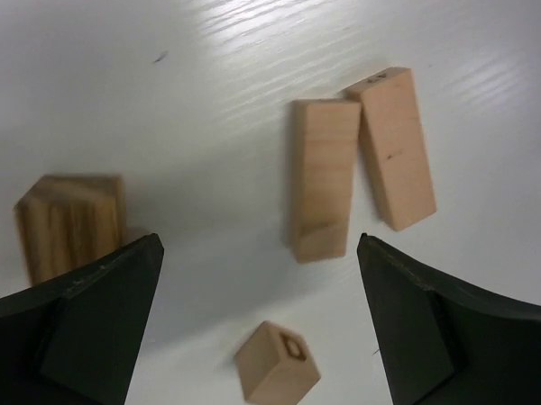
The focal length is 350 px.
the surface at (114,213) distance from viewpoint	12.4 cm
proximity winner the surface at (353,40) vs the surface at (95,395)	the surface at (95,395)
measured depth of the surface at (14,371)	6.7 cm
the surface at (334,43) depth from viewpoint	14.5 cm
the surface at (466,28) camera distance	15.8 cm
